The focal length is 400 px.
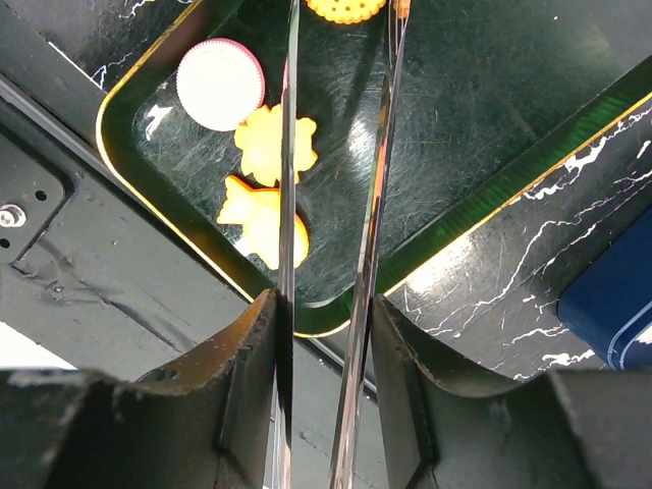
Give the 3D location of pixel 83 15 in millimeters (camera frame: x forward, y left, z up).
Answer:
(202, 126, 119)

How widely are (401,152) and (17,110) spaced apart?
0.22 meters

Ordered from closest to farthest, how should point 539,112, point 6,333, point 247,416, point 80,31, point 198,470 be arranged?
point 198,470, point 247,416, point 80,31, point 539,112, point 6,333

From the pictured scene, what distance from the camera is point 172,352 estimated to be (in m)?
0.27

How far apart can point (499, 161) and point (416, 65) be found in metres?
0.07

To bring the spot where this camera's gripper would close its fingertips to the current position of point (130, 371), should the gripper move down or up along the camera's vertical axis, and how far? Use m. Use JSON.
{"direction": "down", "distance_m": 0.065}

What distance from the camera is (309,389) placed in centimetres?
29.2

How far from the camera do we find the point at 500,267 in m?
0.27

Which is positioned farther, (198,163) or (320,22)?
(198,163)

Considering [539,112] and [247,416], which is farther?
[539,112]

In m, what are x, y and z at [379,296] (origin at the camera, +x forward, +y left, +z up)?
(0.135, -0.017, -0.016)

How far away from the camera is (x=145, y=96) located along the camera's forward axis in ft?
0.68

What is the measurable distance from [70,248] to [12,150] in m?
0.06

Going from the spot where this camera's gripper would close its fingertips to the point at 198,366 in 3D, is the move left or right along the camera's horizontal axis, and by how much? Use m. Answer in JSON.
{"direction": "left", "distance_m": 0.025}

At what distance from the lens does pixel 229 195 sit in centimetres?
22.5

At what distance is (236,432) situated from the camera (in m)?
0.08

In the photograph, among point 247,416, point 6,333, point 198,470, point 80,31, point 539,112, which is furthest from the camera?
point 6,333

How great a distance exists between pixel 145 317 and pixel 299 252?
0.380ft

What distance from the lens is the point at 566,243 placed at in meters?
0.26

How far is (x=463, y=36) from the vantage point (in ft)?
0.69

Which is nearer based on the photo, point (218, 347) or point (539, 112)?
point (218, 347)

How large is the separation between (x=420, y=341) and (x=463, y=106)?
0.17m

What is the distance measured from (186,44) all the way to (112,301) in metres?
0.16

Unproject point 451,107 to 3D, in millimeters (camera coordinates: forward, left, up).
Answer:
(223, -68, 79)

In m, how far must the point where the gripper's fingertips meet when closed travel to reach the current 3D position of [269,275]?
0.11

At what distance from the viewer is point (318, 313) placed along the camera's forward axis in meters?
0.26

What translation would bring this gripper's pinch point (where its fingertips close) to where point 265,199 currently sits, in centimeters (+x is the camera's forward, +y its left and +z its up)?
(7.4, 3.4, 4.7)
